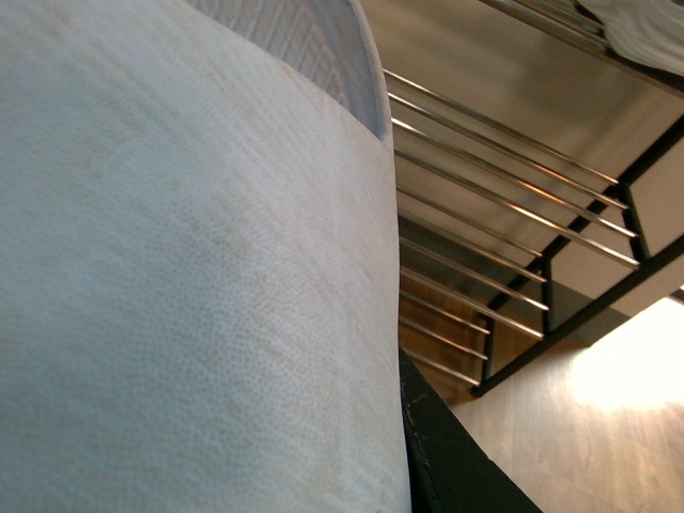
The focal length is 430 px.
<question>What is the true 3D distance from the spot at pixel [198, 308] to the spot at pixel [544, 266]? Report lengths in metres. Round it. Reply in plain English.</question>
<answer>Measured in 3D, the distance from the spot at pixel [198, 308] to the spot at pixel [544, 266] is 0.65 metres.</answer>
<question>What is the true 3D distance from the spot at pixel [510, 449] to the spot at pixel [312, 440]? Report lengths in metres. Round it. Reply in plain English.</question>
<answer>Measured in 3D, the distance from the spot at pixel [510, 449] to the spot at pixel [312, 440] is 0.70 metres.</answer>
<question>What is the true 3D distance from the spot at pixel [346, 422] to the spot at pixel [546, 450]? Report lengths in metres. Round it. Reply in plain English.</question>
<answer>Measured in 3D, the distance from the spot at pixel [346, 422] to the spot at pixel [546, 450] is 0.73 metres.</answer>
